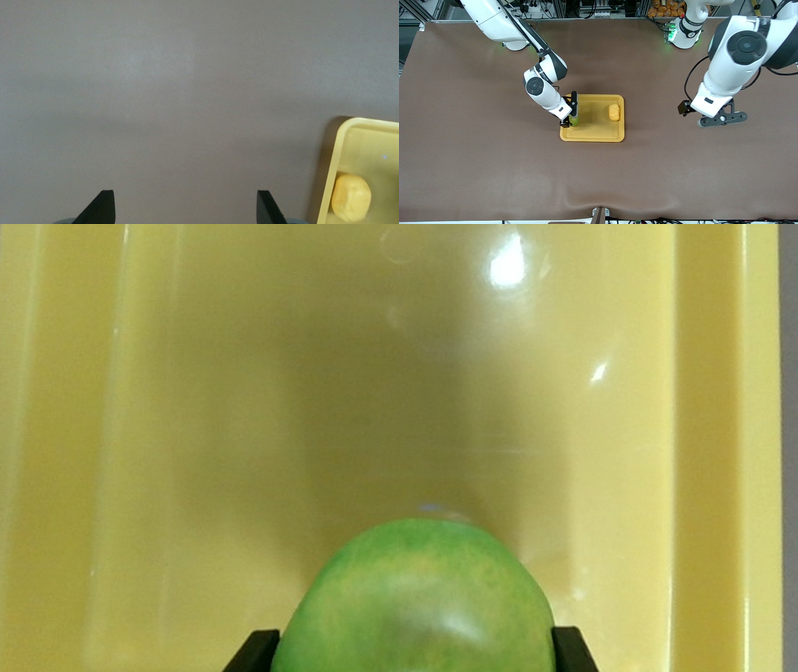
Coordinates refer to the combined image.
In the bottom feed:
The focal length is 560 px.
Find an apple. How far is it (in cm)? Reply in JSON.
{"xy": [414, 665], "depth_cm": 12.6}
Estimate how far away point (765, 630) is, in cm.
18.3
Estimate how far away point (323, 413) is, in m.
0.21
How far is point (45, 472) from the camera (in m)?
0.18
